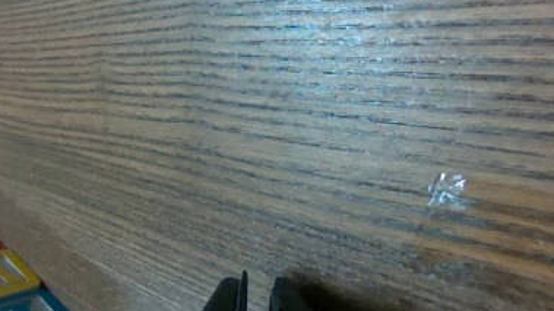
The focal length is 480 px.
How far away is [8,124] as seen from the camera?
184 millimetres

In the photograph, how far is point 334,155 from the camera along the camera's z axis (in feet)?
0.300

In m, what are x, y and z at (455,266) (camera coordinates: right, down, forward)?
(0.029, 0.018, 0.079)

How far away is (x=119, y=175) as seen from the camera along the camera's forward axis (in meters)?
0.137

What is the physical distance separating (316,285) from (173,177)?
1.87 inches

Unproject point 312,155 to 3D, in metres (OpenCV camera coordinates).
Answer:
(0.007, 0.000, 0.095)

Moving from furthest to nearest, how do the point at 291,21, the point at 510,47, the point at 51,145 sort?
the point at 51,145 → the point at 291,21 → the point at 510,47

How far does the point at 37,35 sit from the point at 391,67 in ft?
0.450

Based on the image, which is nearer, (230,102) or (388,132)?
(388,132)

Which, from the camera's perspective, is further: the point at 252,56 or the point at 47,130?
the point at 47,130

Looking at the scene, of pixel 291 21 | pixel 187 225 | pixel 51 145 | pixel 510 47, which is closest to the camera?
pixel 510 47

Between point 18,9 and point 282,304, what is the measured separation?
159mm

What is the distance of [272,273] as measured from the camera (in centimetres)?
10.3

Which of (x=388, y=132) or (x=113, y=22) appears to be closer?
(x=388, y=132)

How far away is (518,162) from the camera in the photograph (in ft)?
0.235

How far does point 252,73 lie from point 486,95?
4.8 centimetres

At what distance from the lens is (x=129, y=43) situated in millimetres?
130

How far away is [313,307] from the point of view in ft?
0.317

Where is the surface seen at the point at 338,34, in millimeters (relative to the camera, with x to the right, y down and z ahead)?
(12, -23, 89)

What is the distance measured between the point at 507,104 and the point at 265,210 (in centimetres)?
5.2

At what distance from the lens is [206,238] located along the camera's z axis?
0.115m

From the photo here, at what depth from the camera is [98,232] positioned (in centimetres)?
14.5

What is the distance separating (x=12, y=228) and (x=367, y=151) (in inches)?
6.25
